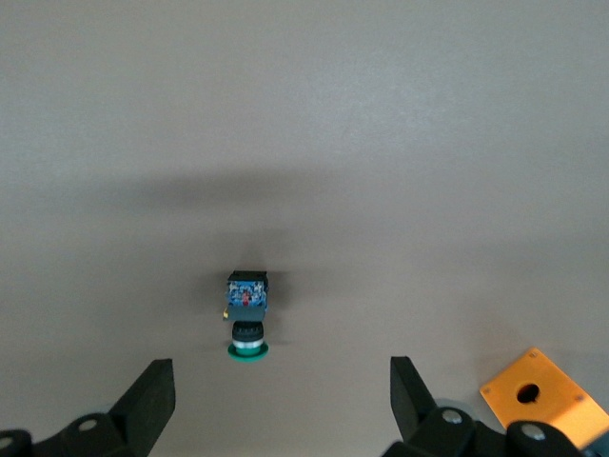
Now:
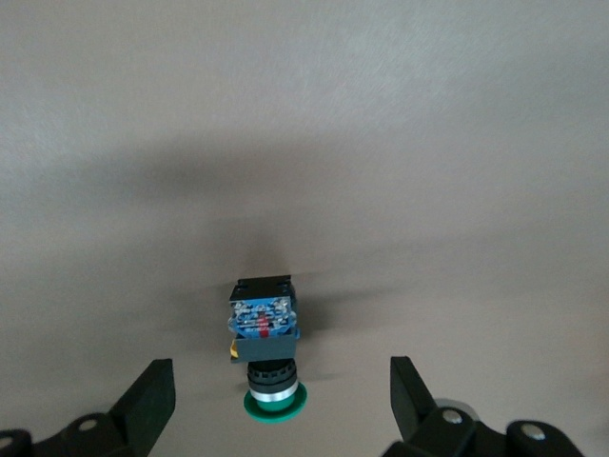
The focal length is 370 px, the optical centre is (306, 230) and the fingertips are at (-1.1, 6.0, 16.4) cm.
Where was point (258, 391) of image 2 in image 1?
[237, 340]
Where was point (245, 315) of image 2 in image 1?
[235, 291]
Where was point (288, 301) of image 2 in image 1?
[262, 285]
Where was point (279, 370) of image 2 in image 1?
[252, 328]
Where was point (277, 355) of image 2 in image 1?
[252, 318]
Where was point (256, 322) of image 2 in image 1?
[241, 295]
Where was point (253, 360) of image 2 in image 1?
[237, 320]
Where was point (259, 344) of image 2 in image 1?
[242, 310]
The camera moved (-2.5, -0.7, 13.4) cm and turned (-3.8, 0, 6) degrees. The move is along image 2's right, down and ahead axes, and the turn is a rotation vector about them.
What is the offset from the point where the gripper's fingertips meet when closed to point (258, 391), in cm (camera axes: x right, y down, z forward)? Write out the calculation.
In image 1: (237, 340)
Lens distortion: small
With the camera's turn undone = (237, 340) rotated by (3.8, 0, -6) degrees = (249, 320)
Shift in y = 320 - 391 = -71 px
Pixels from centre = 320 - 230 = 90 px
Depth = (focal length × move down - pixels from centre × move ahead) / shift = (370 × (-0.7) - 90 × 13.4) / (-71) = (-259 - 1206) / (-71) = -1465 / (-71) = 20.6 cm
Right of the camera = (x - centre x) × depth / focal length = (258 - 306) × 20.6 / 370 = -2.7 cm
Down from the camera = (y - centre y) × depth / focal length = (391 - 230) × 20.6 / 370 = 9.0 cm
Offset = (right, down, depth) - fingertips = (-2.7, 9.0, 20.6) - (-1.1, 6.0, 16.4) = (-1.6, 3.0, 4.2) cm
Between the fingers? no
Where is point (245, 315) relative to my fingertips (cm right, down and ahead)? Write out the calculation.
In image 1: (235, 291)
Lens distortion: small
With the camera's turn undone = (235, 291) rotated by (3.8, 0, -6) degrees = (241, 273)
Shift in y = 273 - 315 = -42 px
Pixels from centre = 273 - 230 = 43 px
Depth = (focal length × move down - pixels from centre × move ahead) / shift = (370 × (-0.7) - 43 × 13.4) / (-42) = (-259 - 576.2) / (-42) = -835.2 / (-42) = 19.9 cm
Right of the camera = (x - centre x) × depth / focal length = (245 - 306) × 19.9 / 370 = -3.3 cm
Down from the camera = (y - centre y) × depth / focal length = (315 - 230) × 19.9 / 370 = 4.6 cm
Offset = (right, down, depth) - fingertips = (-3.3, 4.6, 19.9) - (-1.1, 6.0, 16.4) = (-2.2, -1.4, 3.5) cm
Between the fingers? no
